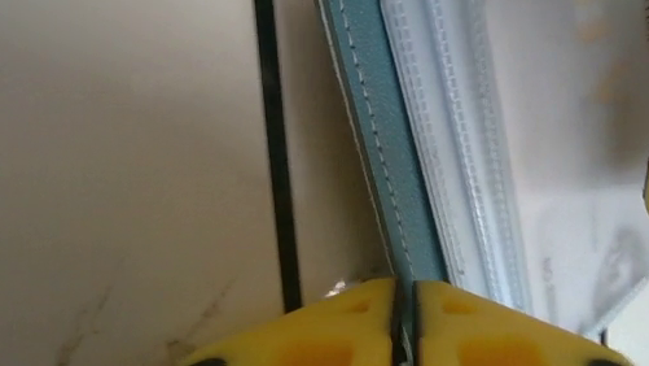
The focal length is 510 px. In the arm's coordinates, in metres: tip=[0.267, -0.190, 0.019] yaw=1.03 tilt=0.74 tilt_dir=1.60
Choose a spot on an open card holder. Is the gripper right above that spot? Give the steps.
Open card holder: at (369, 116)
Going straight down, the gripper lands at: (364, 279)
Error right in the image ≈ -0.008 m
Error up in the image ≈ 0.034 m
Image right, in the arm's axes = (cos(yaw), sin(yaw)) = (cos(1.03), sin(1.03)) = (0.515, 0.857)
Image up, in the arm's axes = (-sin(yaw), cos(yaw)) = (-0.857, 0.515)
Move = error right * image right + error up * image up = -0.008 * (0.515, 0.857) + 0.034 * (-0.857, 0.515) = (-0.033, 0.011) m
Target = tip + move = (0.267, -0.190) + (-0.033, 0.011) = (0.234, -0.179) m
Length of the move = sqrt((-0.033)^2 + 0.011^2) = 0.035 m
Lined up (within 0.02 m)? 0.035 >= 0.02, so no
